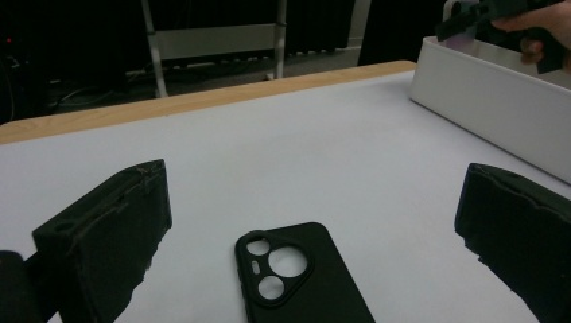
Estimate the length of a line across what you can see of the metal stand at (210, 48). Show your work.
Actual span ≈ 76.4 cm
Opposite edges: (150, 48), (283, 48)
Span in pixels = 283 - 150 = 133 px
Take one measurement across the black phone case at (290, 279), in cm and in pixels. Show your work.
Actual span ≈ 7.4 cm
Opposite edges: (243, 287), (348, 271)
Span in pixels = √((348 - 243)² + (287 - 271)²) = 106 px
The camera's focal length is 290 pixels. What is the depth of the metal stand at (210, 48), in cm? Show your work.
Distance from the camera = focal length · actual span / span in pixels = 290 · 76.4 / 133 = 166.6 cm
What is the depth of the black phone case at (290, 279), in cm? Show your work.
Distance from the camera = focal length · actual span / span in pixels = 290 · 7.4 / 106 = 20.2 cm
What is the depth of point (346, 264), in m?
0.224
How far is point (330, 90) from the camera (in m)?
0.486
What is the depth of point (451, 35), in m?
0.386
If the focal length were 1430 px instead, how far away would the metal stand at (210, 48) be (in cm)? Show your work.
Distance from the camera = focal length · actual span / span in pixels = 1430 · 76.4 / 133 = 821.4 cm
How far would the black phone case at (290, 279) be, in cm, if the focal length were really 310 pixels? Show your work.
Distance from the camera = focal length · actual span / span in pixels = 310 · 7.4 / 106 = 21.6 cm
